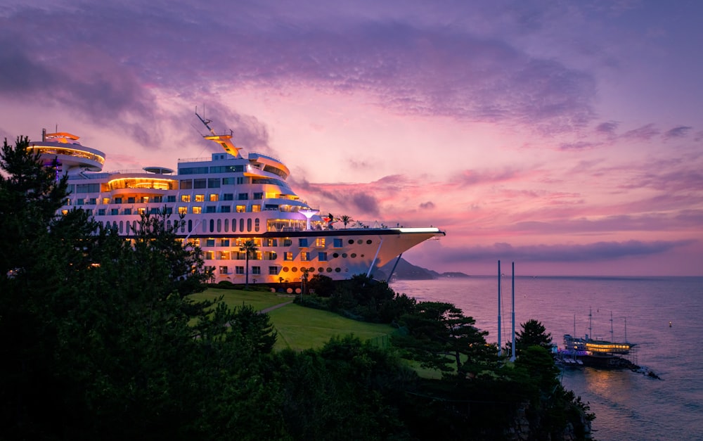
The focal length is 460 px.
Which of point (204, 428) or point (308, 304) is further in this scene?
point (308, 304)

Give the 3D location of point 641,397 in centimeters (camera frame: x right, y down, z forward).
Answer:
(3060, 1862, 4856)

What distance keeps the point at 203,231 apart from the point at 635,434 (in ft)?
165

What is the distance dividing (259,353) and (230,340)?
163 inches

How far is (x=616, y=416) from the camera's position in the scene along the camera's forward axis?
42.5m

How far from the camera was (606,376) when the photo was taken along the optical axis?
57031 mm

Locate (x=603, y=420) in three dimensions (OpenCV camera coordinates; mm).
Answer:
(22745, 18018, 41531)

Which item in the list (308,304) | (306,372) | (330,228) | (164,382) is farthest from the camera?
(330,228)

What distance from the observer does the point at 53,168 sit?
23797 millimetres

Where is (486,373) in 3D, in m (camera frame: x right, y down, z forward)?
(7.60, 8.65, 25.97)

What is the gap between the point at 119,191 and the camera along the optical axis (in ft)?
205

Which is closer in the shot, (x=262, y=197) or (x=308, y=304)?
(x=308, y=304)

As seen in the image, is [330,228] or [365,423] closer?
[365,423]

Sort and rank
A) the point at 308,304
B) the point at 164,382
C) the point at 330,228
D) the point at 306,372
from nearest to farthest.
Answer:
the point at 164,382 → the point at 306,372 → the point at 308,304 → the point at 330,228

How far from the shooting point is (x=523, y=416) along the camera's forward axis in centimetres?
2728

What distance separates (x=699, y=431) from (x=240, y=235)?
50027mm

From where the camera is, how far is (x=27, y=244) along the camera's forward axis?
15719 millimetres

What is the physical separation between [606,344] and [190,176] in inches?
2428

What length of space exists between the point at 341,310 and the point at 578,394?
27.6 m

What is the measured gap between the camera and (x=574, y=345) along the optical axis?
216 ft

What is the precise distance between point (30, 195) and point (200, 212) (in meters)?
38.9

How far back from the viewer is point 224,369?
14906mm

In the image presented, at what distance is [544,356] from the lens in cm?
3247
